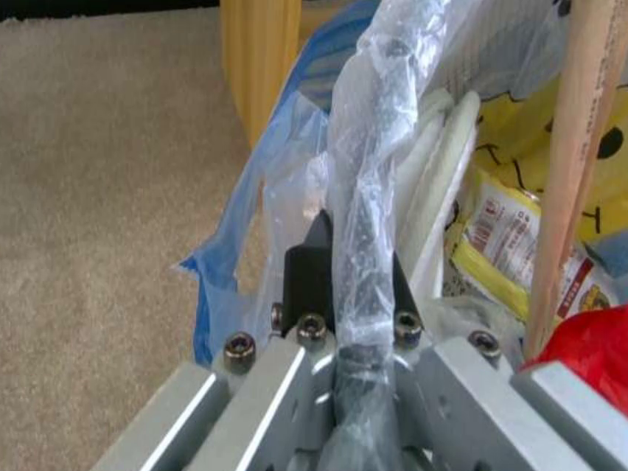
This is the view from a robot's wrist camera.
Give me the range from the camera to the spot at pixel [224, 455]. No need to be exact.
0.07 metres
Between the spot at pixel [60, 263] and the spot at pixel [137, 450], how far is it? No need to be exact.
0.58 metres
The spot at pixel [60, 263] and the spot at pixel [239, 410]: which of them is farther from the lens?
the spot at pixel [60, 263]
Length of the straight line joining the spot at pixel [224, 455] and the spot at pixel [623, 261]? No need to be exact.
0.23 metres
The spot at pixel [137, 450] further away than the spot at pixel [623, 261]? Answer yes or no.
no
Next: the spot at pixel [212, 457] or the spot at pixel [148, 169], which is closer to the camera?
the spot at pixel [212, 457]
